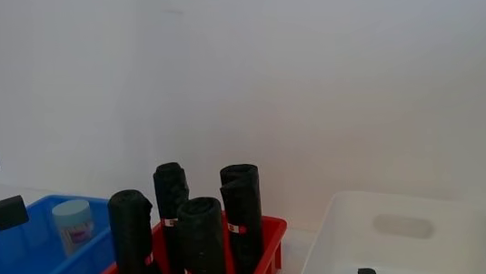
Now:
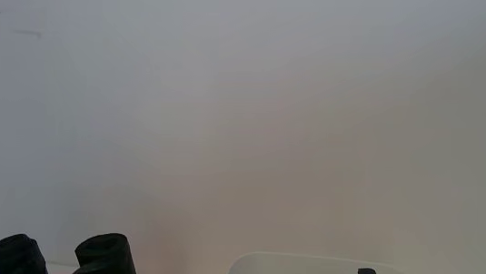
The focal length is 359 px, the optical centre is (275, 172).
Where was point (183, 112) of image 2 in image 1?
[293, 78]
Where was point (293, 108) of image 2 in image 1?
[389, 75]
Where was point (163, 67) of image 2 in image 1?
[281, 40]
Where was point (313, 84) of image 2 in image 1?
[408, 54]
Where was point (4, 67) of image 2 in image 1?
[152, 41]
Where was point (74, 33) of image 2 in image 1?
[213, 12]
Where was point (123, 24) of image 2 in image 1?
[253, 5]
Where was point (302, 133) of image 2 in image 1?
[395, 96]
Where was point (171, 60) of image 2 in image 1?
[289, 34]
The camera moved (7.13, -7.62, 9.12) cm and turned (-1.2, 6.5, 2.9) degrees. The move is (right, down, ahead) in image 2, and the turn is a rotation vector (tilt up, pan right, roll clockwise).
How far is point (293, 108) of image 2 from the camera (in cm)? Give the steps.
Match in image 1: (389, 75)
Lens distortion: small
With the camera's turn undone = (389, 75) rotated by (1.2, -6.5, -2.9) degrees = (341, 65)
Shift in x = 341 - 293 = 48 px
Pixels from centre = 341 - 275 = 66 px
Depth = (focal length · move right - pixels from centre · move ahead) / shift = (359 · 7.13 - 66 · 9.12) / 48 = (2559.67 - 601.92) / 48 = 1957.75 / 48 = 40.8 cm
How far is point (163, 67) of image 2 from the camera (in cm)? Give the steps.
Match in image 1: (281, 40)
Lens distortion: small
With the camera's turn undone = (281, 40) rotated by (1.2, -6.5, -2.9) degrees = (233, 32)
Shift in x = 233 - 163 = 70 px
Pixels from centre = 233 - 275 = -42 px
Depth = (focal length · move right - pixels from centre · move ahead) / shift = (359 · 7.13 - (-42) · 9.12) / 70 = (2559.67 - (-383.04)) / 70 = 2942.71 / 70 = 42.0 cm
